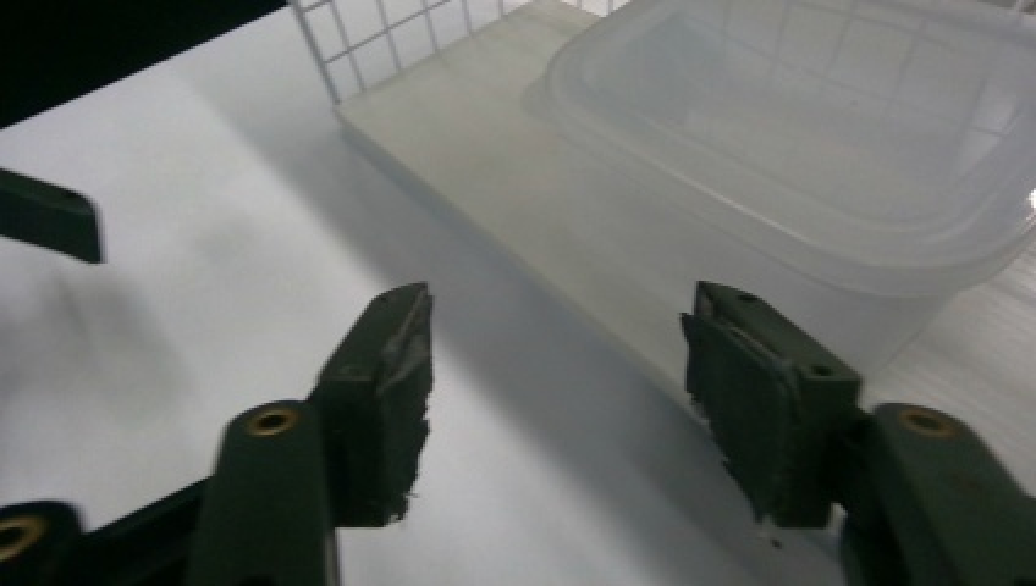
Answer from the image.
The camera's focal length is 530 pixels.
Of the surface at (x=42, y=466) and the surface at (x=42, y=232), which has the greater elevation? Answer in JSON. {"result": "surface at (x=42, y=232)"}
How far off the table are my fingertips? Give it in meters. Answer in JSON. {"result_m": 0.075}
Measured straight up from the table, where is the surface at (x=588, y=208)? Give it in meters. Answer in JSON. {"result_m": 0.016}
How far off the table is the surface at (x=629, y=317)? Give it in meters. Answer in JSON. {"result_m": 0.017}
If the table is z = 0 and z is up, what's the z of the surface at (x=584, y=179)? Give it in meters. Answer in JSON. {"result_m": 0.016}
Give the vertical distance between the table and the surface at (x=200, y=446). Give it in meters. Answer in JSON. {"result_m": 0.000}
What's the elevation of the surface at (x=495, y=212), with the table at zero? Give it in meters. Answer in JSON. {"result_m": 0.016}
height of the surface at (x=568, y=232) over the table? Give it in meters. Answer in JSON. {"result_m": 0.016}
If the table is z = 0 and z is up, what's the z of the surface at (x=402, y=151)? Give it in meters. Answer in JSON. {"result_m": 0.015}
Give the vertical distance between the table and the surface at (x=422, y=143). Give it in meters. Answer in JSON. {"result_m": 0.015}
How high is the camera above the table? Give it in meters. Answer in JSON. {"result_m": 0.169}
